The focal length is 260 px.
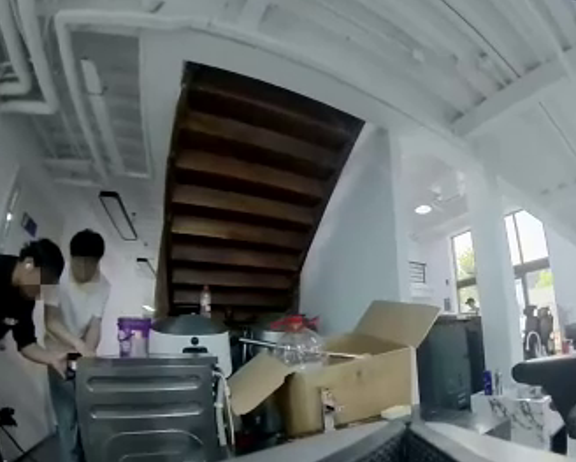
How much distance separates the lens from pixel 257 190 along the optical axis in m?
2.39

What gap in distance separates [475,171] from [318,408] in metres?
2.18

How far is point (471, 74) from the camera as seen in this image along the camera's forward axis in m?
1.50

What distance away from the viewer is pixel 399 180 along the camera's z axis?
1.75 m

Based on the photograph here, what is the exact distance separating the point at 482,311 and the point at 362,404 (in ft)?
4.48

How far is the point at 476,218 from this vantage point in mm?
1806

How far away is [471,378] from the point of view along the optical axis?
4.638 feet

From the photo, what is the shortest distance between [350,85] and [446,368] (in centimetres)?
194.9

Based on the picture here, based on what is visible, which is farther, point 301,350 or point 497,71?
point 497,71

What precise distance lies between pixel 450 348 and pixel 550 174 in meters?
2.50

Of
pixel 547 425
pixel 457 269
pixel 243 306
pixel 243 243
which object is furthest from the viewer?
pixel 457 269

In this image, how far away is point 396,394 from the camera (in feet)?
3.11

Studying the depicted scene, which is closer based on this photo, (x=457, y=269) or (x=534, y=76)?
(x=534, y=76)

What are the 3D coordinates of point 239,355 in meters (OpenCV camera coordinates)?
(-0.440, 0.972, 2.097)

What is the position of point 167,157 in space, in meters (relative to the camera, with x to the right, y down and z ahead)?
(-0.929, -0.569, 2.169)

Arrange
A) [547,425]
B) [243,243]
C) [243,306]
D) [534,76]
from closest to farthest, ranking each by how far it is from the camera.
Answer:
1. [547,425]
2. [534,76]
3. [243,243]
4. [243,306]

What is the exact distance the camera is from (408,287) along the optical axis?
1472mm

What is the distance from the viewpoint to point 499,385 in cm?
101.3

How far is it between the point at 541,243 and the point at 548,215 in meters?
2.11

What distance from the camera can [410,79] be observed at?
172.9cm

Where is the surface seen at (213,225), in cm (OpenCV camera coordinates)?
(-64.2, -5.3, 246.3)

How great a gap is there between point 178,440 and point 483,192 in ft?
8.14
